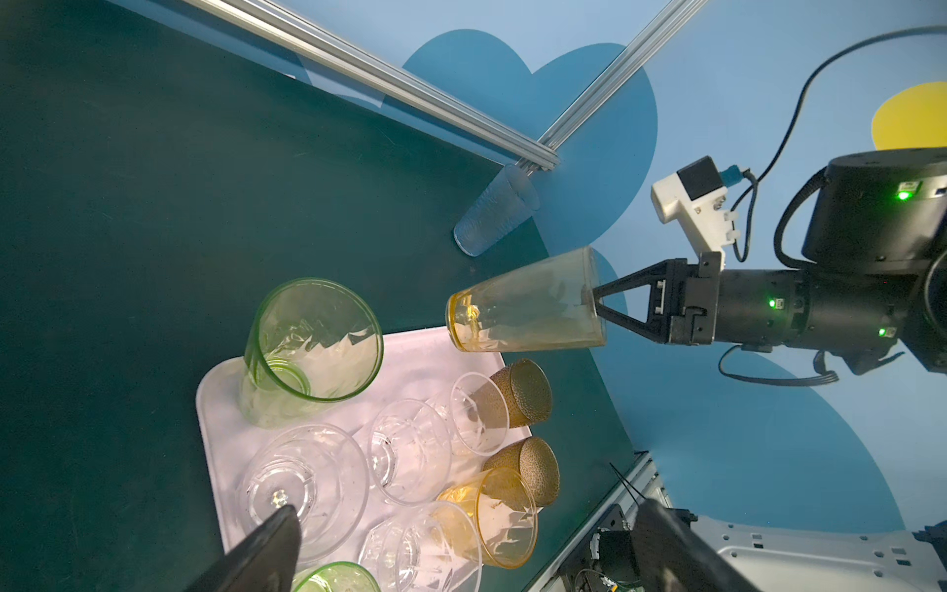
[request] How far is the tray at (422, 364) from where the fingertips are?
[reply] Close to 0.339 m.
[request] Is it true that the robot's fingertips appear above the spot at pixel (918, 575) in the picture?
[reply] Yes.
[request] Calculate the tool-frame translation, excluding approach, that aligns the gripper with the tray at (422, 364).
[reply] It's 0.058 m to the left and 0.158 m down.
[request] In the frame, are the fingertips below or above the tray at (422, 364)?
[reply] In the frame, the fingertips are below the tray at (422, 364).
